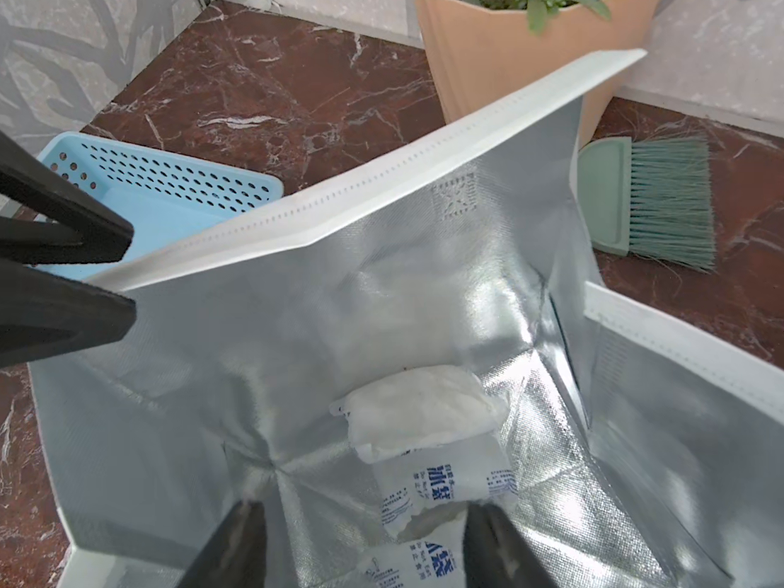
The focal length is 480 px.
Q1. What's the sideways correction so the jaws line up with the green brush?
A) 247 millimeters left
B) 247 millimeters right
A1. B) 247 millimeters right

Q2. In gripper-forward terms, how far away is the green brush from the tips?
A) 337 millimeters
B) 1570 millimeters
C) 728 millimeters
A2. A) 337 millimeters

